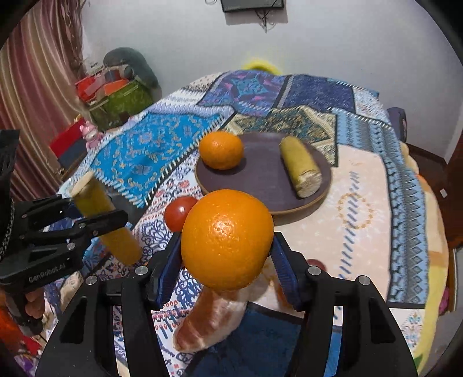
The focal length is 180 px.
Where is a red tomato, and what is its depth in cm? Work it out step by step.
Position in the image: (179, 213)
Endpoints: (168, 228), (186, 195)
Span in the image = √((186 - 168)² + (228 - 195)²) = 38 px
Real span ≈ 4.1 cm
Depth = focal length · real span / span in the image = 180 · 4.1 / 38 = 19.4 cm
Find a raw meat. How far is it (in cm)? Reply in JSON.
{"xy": [214, 316], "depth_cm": 12.5}
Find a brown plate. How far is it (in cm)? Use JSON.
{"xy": [266, 180], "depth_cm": 23.9}
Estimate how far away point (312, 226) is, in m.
0.186
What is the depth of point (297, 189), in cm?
19.1
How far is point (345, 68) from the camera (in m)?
0.784
